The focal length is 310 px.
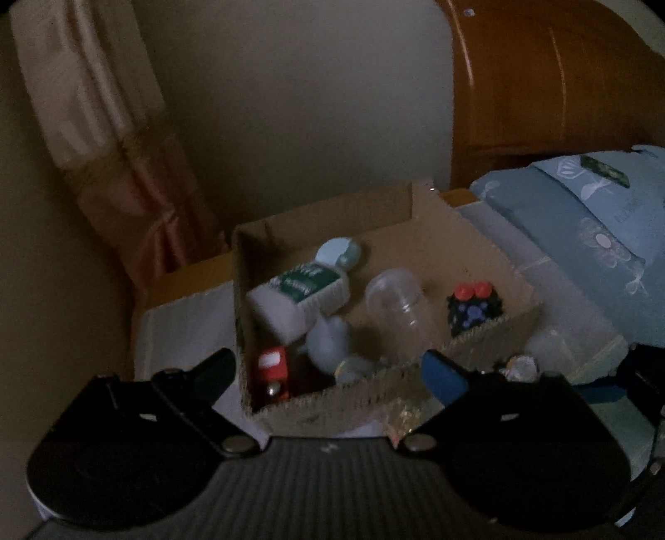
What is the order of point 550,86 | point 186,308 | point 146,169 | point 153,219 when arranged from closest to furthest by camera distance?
point 186,308, point 146,169, point 153,219, point 550,86

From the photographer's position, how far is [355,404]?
0.212 metres

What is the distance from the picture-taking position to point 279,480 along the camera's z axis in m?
0.045

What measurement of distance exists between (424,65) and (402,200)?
596 millimetres

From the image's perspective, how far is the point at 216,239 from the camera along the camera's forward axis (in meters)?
0.707

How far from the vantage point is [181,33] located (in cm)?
51.0

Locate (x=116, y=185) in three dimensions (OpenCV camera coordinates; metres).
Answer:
(-0.367, -0.161, 0.426)

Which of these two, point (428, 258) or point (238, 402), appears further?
point (428, 258)

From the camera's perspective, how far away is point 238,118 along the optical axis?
0.708 m

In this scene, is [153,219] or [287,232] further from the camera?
[153,219]

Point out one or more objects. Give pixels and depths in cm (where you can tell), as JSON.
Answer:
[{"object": "clear jar", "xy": [395, 299]}, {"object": "curtain", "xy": [104, 137], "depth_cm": 35.9}, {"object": "open cardboard box", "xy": [449, 232], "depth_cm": 35.2}, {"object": "pale blue case", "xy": [338, 251], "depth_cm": 36.1}, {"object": "green-labelled cotton swab tub", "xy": [303, 286], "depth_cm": 28.1}, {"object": "blue pillow", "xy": [627, 214]}]

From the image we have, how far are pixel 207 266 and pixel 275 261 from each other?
0.377 ft

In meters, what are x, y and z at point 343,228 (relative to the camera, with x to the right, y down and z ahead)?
(0.019, -0.068, 0.412)

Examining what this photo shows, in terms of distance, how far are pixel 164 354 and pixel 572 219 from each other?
830mm

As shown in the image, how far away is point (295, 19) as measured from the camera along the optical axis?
22.03 inches

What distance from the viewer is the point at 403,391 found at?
8.78 inches

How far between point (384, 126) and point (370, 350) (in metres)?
0.737

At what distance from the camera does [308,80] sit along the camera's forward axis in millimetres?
679
